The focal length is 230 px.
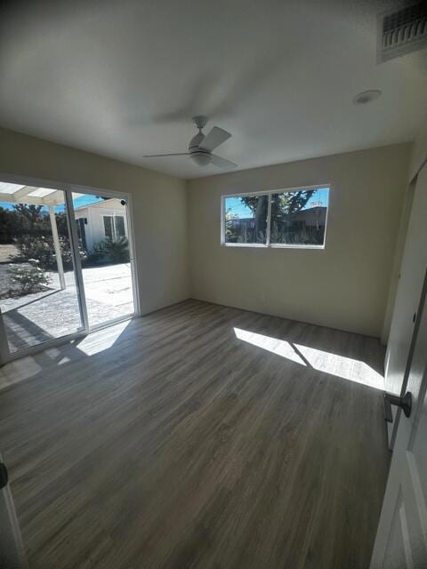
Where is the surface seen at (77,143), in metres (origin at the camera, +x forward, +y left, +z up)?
(2.82, 1.69, 1.76)

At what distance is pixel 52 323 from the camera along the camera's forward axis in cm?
318

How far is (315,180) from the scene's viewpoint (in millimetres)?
3387

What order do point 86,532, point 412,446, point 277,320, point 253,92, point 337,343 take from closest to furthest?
point 412,446 → point 86,532 → point 253,92 → point 337,343 → point 277,320

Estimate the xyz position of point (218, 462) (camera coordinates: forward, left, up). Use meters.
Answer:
(1.52, -0.03, -1.20)

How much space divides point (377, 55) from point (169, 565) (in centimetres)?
301

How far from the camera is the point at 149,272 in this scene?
426 centimetres

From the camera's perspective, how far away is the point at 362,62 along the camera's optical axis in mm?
1478

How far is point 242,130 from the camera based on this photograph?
96.1 inches

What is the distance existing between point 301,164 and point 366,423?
11.1ft

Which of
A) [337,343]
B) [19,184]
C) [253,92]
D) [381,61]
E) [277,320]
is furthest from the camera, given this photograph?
[277,320]

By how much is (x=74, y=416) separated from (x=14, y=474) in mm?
480

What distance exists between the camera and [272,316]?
4.11 meters

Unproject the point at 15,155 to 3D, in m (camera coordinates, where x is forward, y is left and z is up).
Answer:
(2.52, 2.21, 1.45)

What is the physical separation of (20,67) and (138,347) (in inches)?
110

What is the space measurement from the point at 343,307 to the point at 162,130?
3390 millimetres

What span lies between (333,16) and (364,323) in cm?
332

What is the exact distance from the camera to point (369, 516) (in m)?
1.23

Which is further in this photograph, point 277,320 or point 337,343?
point 277,320

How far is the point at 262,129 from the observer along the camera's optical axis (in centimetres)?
242

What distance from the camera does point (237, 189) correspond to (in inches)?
163

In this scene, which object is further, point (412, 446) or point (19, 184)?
point (19, 184)
